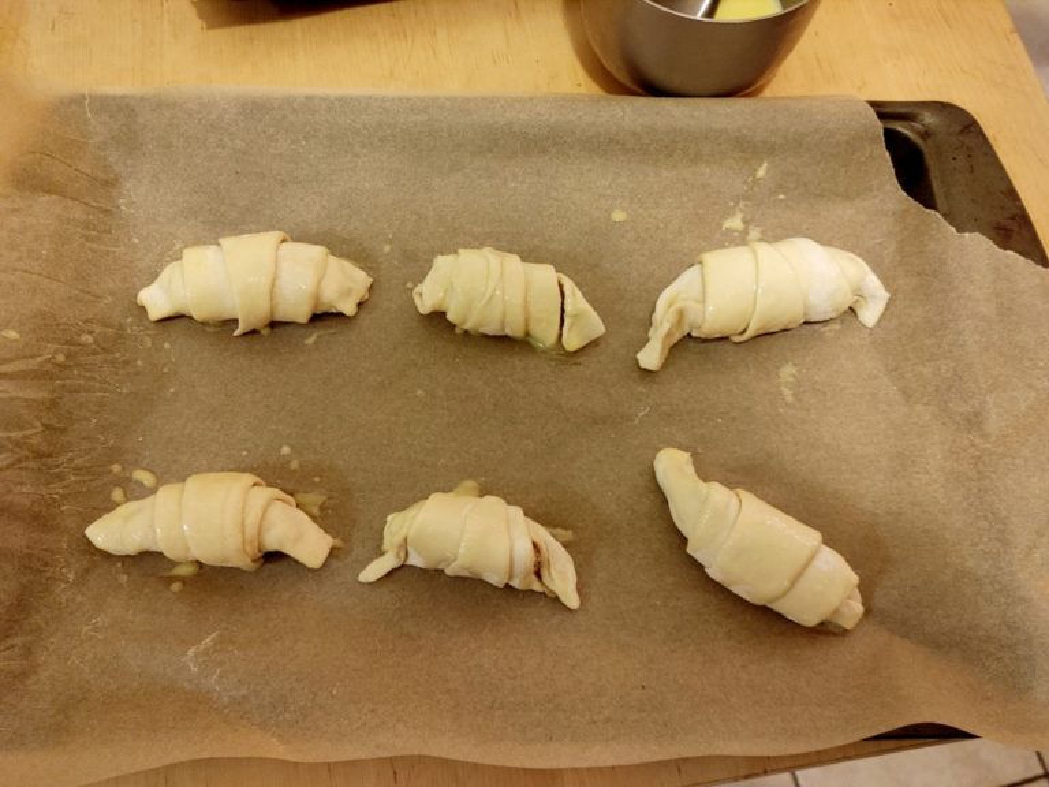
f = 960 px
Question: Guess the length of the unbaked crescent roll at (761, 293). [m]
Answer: close to 0.100 m

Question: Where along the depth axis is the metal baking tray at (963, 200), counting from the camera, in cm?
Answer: Looks like 44.7 cm.

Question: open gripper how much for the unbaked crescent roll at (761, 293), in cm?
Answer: Something like 4.0 cm.

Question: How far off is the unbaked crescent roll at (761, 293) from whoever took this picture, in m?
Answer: 0.419 m.

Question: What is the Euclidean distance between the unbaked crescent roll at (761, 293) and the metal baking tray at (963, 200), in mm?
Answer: 115 mm

